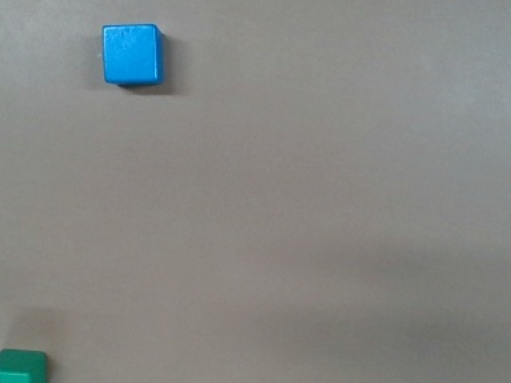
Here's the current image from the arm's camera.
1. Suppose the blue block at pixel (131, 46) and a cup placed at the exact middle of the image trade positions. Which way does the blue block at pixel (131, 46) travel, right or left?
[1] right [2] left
1
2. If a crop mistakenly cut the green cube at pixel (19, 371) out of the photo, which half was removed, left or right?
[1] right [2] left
2
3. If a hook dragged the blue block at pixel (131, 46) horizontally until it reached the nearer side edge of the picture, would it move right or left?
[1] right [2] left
2
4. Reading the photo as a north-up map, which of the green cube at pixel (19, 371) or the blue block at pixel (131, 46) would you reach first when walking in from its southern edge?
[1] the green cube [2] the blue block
1
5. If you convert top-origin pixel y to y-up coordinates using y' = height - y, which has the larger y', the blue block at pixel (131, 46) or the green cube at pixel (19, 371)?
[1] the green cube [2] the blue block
2
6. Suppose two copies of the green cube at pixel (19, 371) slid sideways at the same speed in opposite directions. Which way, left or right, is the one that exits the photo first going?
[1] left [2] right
1
